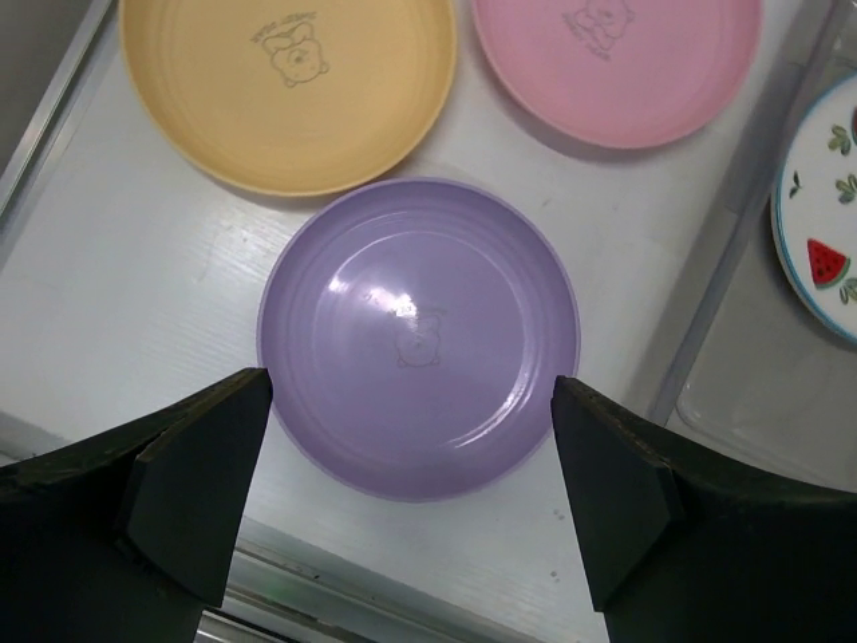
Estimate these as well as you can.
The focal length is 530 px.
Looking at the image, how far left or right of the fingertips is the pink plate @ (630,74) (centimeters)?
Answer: Right by 14.3 cm
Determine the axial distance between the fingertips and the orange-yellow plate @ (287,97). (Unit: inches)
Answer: 9.6 in
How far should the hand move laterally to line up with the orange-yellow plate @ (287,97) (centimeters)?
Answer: Left by 8.7 cm
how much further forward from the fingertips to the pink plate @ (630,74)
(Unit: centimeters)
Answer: 28.4 cm
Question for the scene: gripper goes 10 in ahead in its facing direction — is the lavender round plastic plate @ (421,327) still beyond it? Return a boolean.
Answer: False
